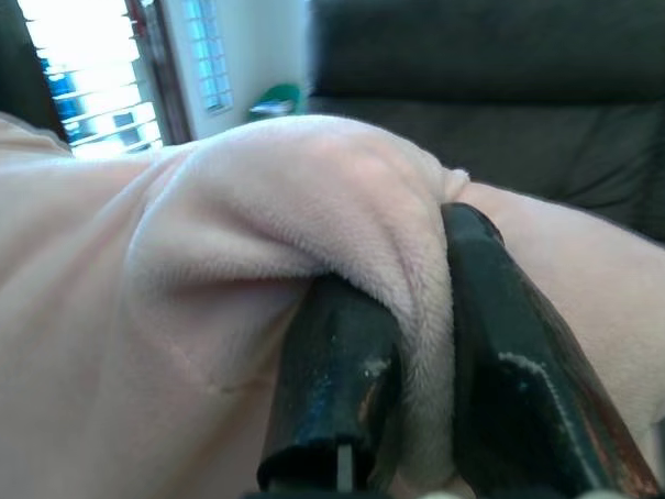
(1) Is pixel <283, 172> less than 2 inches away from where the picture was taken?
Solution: no
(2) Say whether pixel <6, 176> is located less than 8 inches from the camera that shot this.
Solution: yes
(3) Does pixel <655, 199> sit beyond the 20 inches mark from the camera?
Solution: yes
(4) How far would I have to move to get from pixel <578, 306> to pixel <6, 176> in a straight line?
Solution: approximately 6.1 inches
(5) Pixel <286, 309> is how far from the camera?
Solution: approximately 2.7 inches
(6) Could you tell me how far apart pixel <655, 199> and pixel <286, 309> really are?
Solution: approximately 37.7 inches
